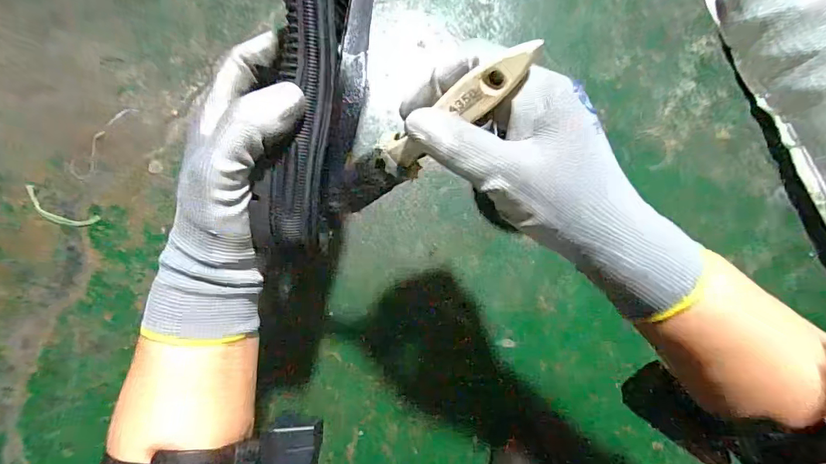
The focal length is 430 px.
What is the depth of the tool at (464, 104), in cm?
21.6
